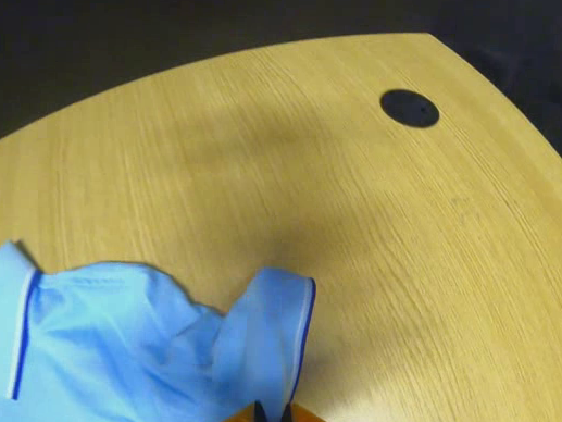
The distance between the camera and the shirt at pixel (79, 371) comes out to 16.7 centimetres.
The estimated depth of the point at (506, 91) from the camera is 39.6 centimetres.
The wooden table at pixel (438, 295) appears at a camera distance of 19.3 centimetres.
